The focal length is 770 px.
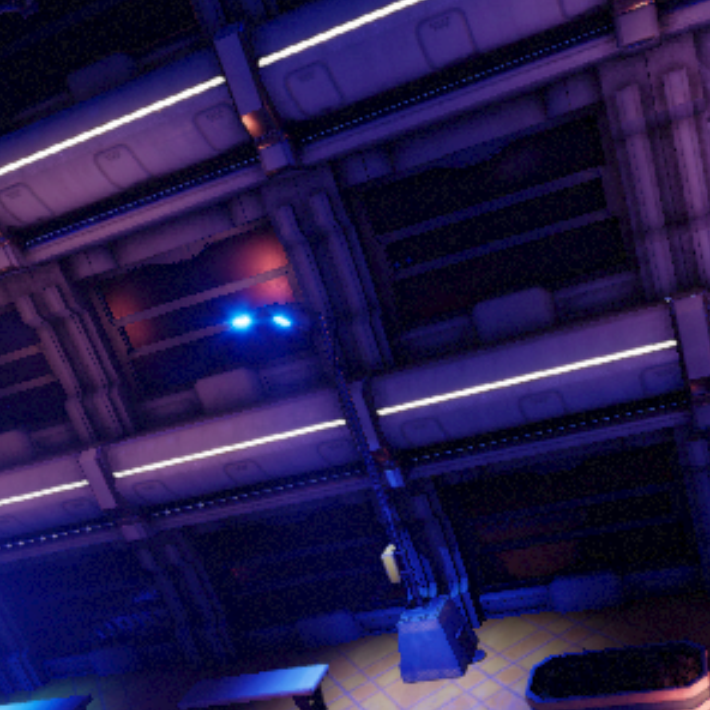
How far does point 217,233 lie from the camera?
514 inches

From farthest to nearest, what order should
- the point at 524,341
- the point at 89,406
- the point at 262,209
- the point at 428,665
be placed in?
the point at 89,406
the point at 262,209
the point at 428,665
the point at 524,341

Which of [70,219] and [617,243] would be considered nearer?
[617,243]

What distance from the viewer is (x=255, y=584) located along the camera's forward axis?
14532 millimetres

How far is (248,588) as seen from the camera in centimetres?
1458

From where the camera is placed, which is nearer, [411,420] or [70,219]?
[411,420]

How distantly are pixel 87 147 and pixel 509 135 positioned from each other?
5.84 m

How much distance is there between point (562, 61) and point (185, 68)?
4908 millimetres

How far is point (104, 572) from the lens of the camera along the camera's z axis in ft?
52.0

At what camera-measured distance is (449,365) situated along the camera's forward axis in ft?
36.1

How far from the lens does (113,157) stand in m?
12.1

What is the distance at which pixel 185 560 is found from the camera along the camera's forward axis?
14.4m

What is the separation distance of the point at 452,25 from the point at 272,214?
3754mm

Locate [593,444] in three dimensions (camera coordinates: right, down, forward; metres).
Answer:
(3.70, 1.40, 11.40)

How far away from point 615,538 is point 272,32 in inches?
339

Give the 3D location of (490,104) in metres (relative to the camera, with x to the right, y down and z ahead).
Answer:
(1.89, -3.20, 10.83)

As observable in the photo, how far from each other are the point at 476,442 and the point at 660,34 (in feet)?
18.6

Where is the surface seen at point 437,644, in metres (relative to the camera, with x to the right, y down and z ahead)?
(1.28, 4.50, 11.27)

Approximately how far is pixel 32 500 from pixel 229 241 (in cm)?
576

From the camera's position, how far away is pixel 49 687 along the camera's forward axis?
16490 mm

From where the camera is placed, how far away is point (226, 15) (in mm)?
11784

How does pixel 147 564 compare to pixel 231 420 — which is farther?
pixel 147 564

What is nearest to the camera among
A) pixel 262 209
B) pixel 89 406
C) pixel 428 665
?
pixel 428 665
